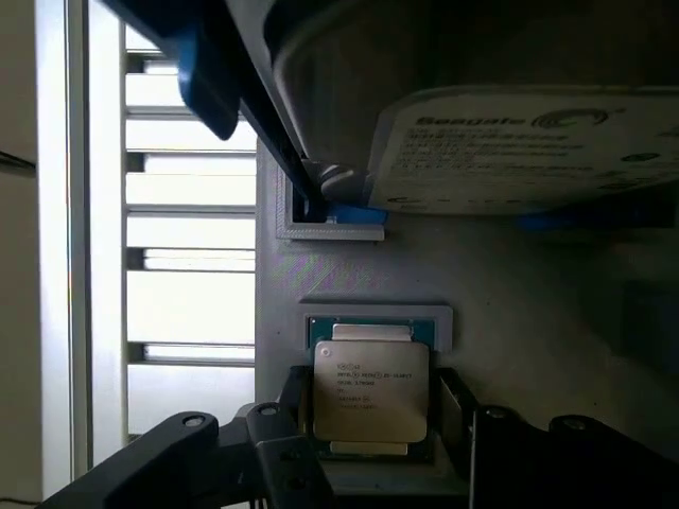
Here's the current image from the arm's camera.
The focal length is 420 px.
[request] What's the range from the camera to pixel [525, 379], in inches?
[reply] Estimated at 6.4 in.
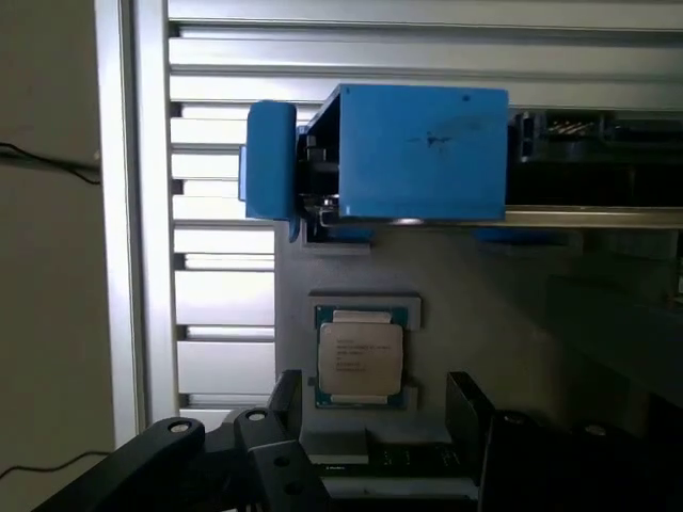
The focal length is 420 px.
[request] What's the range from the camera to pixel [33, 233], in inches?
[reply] Estimated at 39.7 in.
